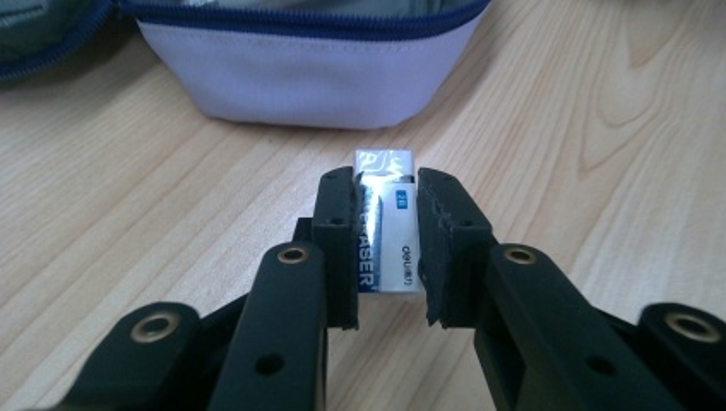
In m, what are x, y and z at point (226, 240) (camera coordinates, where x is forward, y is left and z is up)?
(0.125, 0.046, -0.012)

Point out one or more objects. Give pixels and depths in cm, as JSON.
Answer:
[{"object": "white eraser", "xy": [389, 218], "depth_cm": 9.3}, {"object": "open pencil case", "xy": [309, 77], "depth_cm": 12.5}]

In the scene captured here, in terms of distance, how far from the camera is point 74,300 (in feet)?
0.374

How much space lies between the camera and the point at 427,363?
0.366 feet

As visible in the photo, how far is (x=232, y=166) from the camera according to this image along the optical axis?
13.7cm

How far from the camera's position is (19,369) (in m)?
0.105

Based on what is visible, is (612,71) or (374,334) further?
(612,71)

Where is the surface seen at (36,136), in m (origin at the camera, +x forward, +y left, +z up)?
(0.139, 0.123, 0.026)

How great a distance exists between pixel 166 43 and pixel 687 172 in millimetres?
204

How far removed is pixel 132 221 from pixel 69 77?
76 millimetres

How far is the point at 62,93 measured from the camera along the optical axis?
14.8 centimetres

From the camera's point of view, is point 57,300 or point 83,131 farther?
point 83,131

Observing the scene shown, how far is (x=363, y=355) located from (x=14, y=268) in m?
0.114

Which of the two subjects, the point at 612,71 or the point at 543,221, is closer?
the point at 543,221

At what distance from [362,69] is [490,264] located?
79 mm

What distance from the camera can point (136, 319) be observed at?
0.197ft

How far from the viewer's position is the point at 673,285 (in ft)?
0.416

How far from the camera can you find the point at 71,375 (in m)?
0.105
